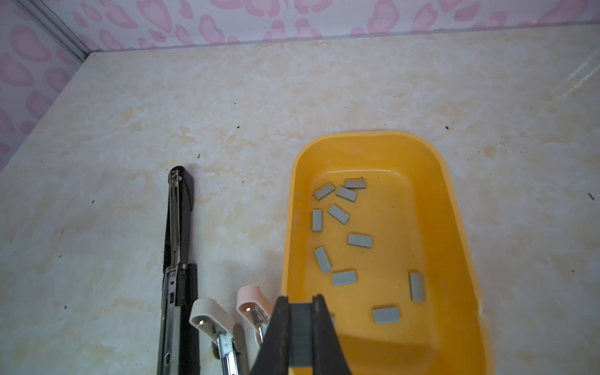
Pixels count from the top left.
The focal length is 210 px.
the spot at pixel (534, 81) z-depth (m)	0.319
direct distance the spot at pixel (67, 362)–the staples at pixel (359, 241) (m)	0.389
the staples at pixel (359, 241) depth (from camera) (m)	0.256
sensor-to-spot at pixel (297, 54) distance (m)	0.425
